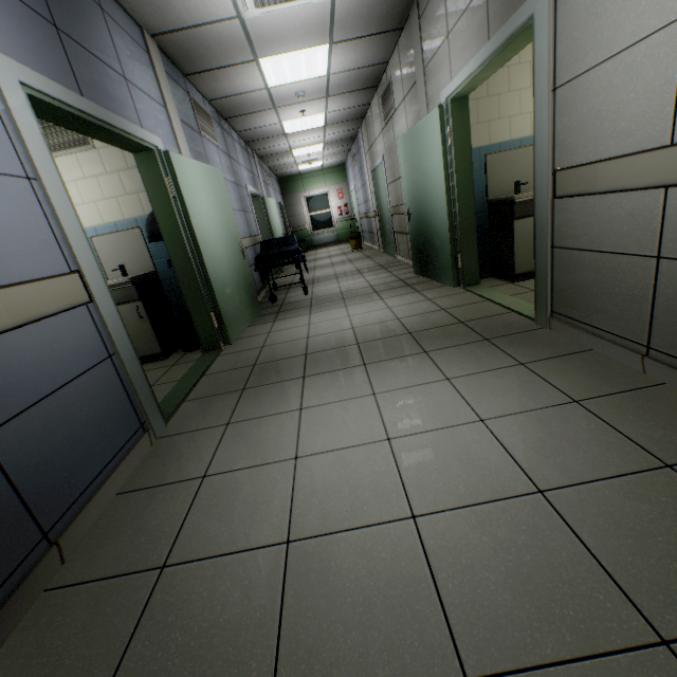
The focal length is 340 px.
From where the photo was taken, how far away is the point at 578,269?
2.25 m

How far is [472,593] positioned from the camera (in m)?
1.03

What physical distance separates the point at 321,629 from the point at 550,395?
1.60 m

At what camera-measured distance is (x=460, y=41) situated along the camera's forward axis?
3.14 meters

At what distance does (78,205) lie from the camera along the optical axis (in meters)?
3.87

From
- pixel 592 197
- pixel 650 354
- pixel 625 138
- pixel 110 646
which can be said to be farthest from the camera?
pixel 592 197

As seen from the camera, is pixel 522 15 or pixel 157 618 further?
pixel 522 15

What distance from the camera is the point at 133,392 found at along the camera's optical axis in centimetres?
214

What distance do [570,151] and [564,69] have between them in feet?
1.53

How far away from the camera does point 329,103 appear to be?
673 centimetres

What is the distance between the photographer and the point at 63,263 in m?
1.81

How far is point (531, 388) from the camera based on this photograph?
1.97m

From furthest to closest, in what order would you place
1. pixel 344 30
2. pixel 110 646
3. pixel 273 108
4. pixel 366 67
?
pixel 273 108 → pixel 366 67 → pixel 344 30 → pixel 110 646

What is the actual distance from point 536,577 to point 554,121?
2.55 meters

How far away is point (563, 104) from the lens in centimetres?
209

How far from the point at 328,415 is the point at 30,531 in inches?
56.4

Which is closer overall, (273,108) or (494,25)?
(494,25)

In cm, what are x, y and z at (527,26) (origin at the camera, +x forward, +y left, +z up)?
(225, -125, 207)

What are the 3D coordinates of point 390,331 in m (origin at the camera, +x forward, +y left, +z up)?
(3.34, -0.52, 0.07)

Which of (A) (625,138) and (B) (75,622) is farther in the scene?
(A) (625,138)

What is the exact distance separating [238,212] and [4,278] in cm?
506

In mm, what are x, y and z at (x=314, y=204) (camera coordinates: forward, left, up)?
(15500, 1090, 6127)

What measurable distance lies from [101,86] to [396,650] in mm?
3686
